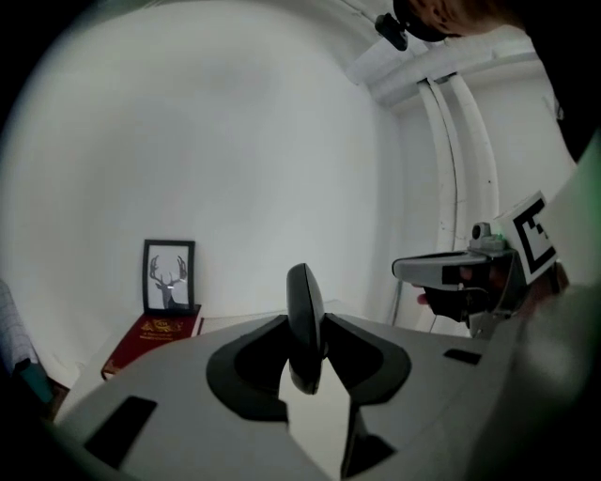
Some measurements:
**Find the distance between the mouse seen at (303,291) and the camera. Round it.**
It's 10 cm away.

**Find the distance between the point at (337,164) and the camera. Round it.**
It's 52 cm away.

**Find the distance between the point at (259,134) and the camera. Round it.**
It's 38 cm away.

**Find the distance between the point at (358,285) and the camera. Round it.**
It's 64 cm away.

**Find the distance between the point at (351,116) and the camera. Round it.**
It's 53 cm away.

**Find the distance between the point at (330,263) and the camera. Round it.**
It's 55 cm away.

